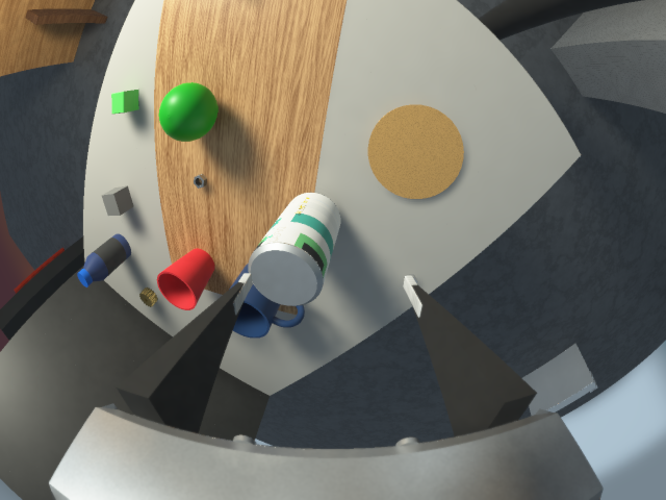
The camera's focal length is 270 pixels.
Looking at this photo, what's the depth of the ball at (188,111)? (in cm) 21 cm
please estimate depth for the can at (297,251)
(in cm) 20 cm
Find the distance between the cup at (190,274) and the camera. (in cm) 33 cm
Give me the range from the camera to the coaster at (415,151). (in cm) 26 cm
Relative to the camera, is the nut at (198,182) nearer than the mug at (254,320)? Yes
Check if the block at (125,101) is closer to camera than pixel (80,254). Yes
